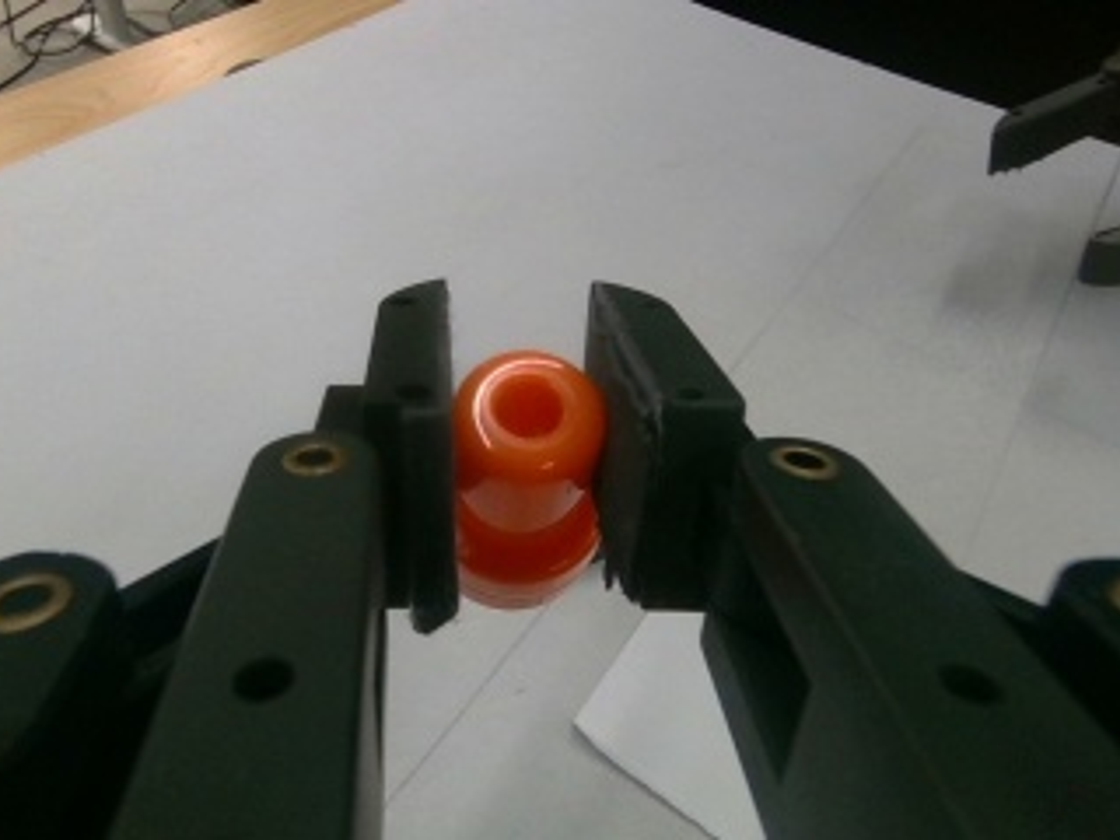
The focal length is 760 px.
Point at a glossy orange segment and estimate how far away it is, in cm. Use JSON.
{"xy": [530, 407], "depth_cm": 10.4}
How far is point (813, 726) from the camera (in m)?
0.06
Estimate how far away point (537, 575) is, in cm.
10.6
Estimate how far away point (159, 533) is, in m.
0.21
